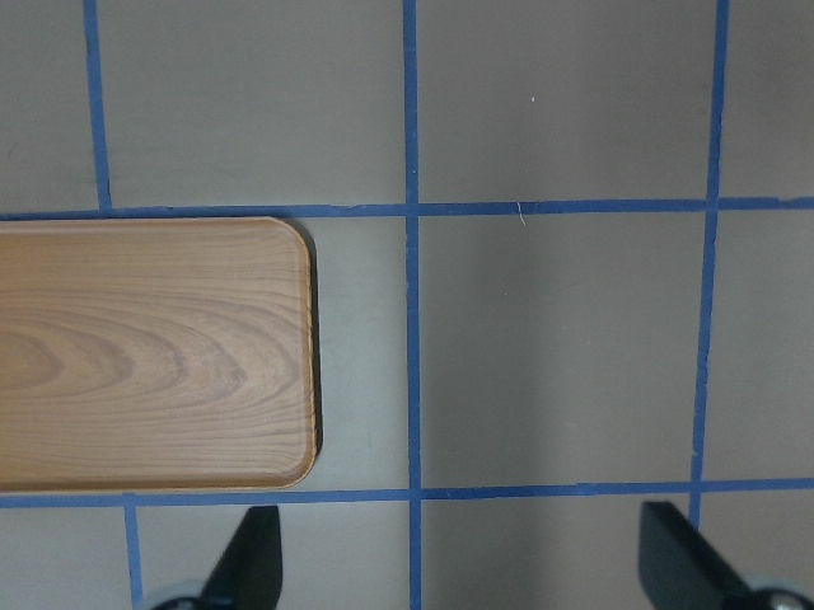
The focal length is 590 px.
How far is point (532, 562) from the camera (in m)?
0.514
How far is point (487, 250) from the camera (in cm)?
47.7
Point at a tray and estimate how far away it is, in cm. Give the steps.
Location: (157, 367)
Edges: (154, 220), (158, 488)
Span in pixels = sqrt((158 - 154)^2 + (488 - 220)^2) = 268 px
Real span: about 22.5 cm
Distance = focal length * real span / span in pixels = 590 * 22.5 / 268 = 49.5 cm
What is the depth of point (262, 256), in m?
0.472
